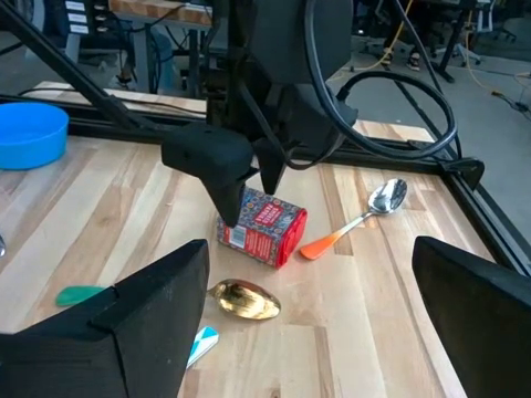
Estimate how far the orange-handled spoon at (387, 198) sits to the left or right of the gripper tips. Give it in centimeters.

12.5 centimeters right.

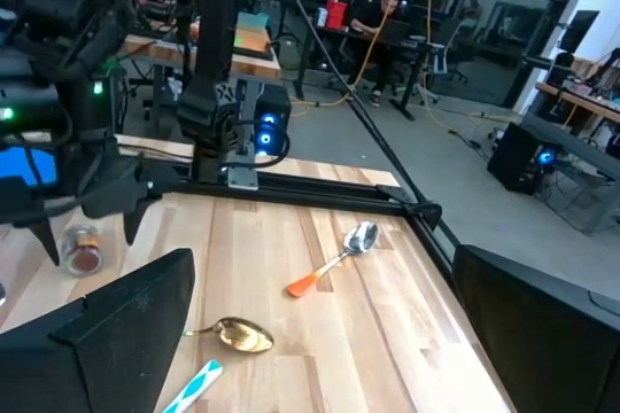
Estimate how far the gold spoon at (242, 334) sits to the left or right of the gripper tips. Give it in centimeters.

6.9 centimeters left.

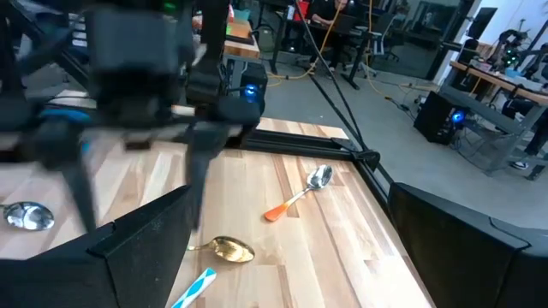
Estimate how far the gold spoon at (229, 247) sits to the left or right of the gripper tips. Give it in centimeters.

7.3 centimeters left.

